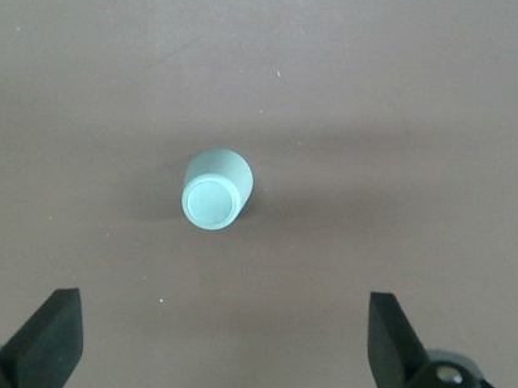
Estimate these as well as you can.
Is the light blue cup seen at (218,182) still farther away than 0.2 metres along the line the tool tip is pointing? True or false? True
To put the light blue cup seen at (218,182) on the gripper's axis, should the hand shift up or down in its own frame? Shift down.
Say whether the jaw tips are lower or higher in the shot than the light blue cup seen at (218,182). The jaw tips are lower in the shot.
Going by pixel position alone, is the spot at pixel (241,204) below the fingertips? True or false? False.
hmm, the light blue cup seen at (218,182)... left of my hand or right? From what I can see, left.
